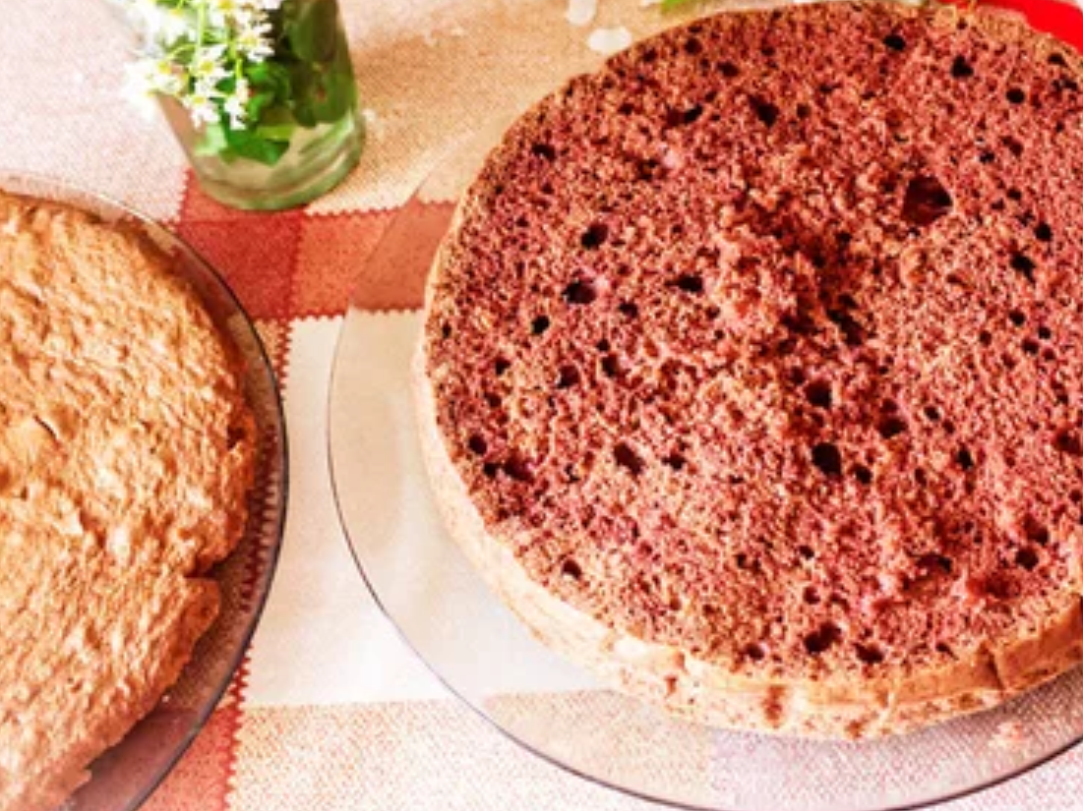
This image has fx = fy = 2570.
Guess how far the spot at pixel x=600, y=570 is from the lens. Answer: approx. 713 mm
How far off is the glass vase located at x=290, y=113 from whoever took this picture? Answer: approx. 822 mm
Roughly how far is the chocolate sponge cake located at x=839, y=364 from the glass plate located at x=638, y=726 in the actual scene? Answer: approx. 118 mm
